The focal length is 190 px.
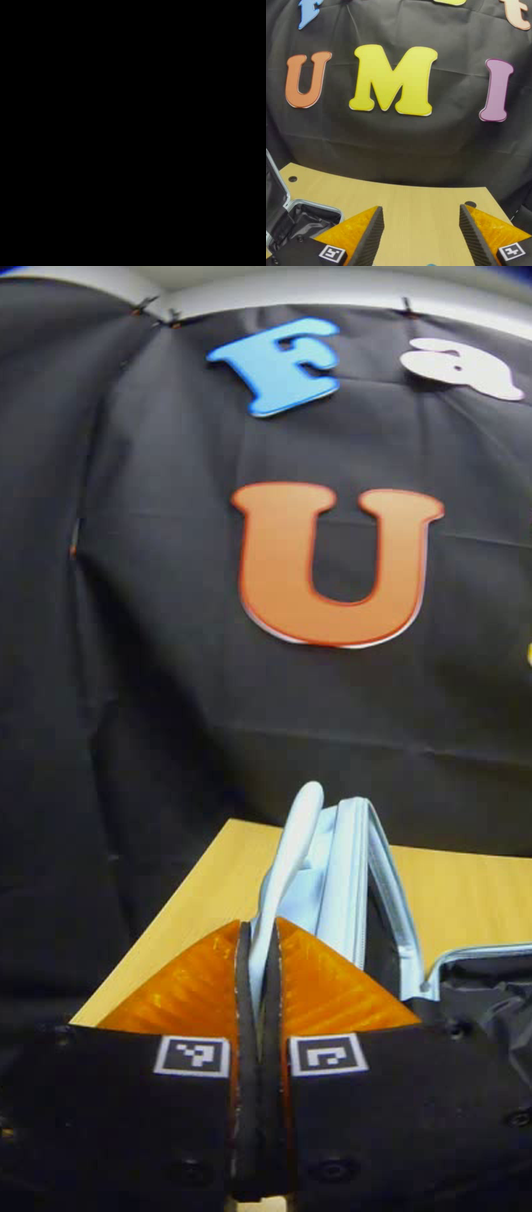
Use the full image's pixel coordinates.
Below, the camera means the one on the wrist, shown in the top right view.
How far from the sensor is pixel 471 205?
62.8 centimetres

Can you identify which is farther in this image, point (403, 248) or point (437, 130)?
point (437, 130)

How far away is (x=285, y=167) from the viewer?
834 millimetres

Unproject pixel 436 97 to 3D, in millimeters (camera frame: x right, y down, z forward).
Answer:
(145, -160, 666)

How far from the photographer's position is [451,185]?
0.78 meters

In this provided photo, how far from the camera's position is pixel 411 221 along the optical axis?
55.0 centimetres

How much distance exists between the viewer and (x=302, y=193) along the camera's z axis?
2.098ft

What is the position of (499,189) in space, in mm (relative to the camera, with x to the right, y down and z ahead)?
(525, 353, 770)

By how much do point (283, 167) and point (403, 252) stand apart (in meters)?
0.90

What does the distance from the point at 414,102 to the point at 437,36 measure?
0.34 meters

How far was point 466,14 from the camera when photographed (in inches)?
22.91

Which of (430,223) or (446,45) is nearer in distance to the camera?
(430,223)

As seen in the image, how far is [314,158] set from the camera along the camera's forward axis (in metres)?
0.84

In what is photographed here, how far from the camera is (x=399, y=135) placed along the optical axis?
720 millimetres

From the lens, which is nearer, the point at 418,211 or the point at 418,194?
the point at 418,211

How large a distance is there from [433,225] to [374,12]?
102.2 cm

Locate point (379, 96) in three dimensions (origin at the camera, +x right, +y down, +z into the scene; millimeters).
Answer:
(-82, -164, 691)

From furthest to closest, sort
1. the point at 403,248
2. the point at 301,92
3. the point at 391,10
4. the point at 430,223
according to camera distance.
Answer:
the point at 301,92 > the point at 391,10 > the point at 430,223 > the point at 403,248

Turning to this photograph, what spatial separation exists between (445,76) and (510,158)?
1.817ft

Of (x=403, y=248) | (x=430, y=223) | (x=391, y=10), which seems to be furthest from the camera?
(x=391, y=10)

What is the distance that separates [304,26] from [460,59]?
0.84 m

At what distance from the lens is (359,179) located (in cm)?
82.2

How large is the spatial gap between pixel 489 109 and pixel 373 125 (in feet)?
1.63
